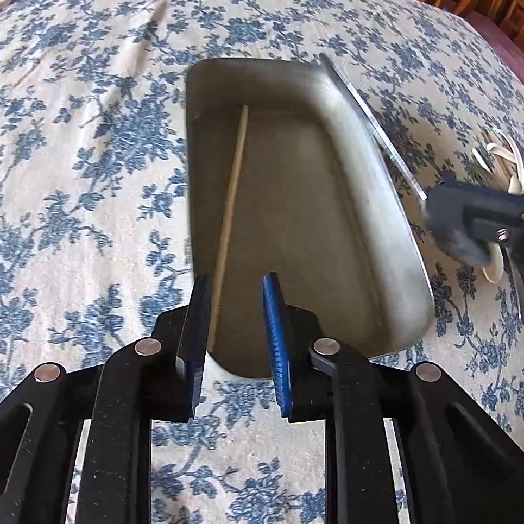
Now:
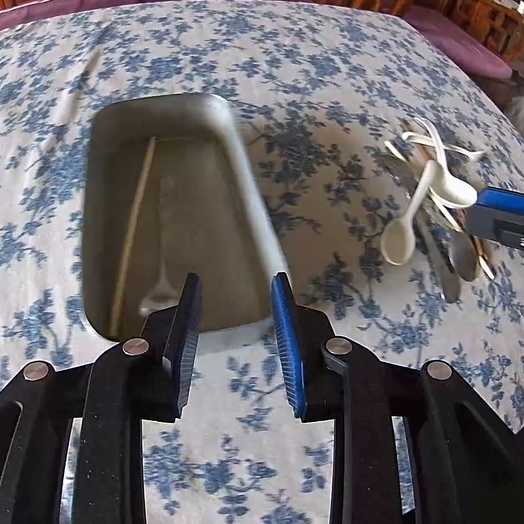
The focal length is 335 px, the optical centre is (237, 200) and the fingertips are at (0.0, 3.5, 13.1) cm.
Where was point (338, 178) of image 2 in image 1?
[436, 183]
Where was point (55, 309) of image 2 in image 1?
[124, 312]
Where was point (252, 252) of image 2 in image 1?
[365, 258]
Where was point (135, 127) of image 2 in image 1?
[228, 91]
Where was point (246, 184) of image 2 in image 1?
[370, 175]
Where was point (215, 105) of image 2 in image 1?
[324, 78]
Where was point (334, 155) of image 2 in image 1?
[430, 156]
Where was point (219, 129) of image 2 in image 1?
[328, 107]
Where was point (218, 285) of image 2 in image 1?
[326, 294]
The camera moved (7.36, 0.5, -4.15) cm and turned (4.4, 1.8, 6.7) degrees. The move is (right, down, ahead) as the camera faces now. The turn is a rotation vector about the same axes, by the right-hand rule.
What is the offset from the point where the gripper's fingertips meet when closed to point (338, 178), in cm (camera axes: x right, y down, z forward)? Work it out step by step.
In image 1: (436, 183)
Lens distortion: too large to triangulate
Depth: about 31.7 cm
Right of the camera: about 9.9 cm
Down from the camera: about -2.1 cm
Offset = (right, down, depth) - fingertips = (9.9, -2.1, 31.7) - (0.0, 3.5, 13.1) = (9.9, -5.6, 18.6) cm
If I closed now, would that point be between the fingertips? no
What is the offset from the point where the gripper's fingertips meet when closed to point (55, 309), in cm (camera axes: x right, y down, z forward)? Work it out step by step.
In image 1: (124, 312)
Lens distortion: too large to triangulate
Depth: about 21.4 cm
Right of the camera: about -13.6 cm
Down from the camera: about 8.2 cm
Offset = (right, down, depth) - fingertips = (-13.6, 8.2, 21.4) - (0.0, 3.5, 13.1) = (-13.6, 4.7, 8.3) cm
If I closed now, would that point be between the fingertips? no
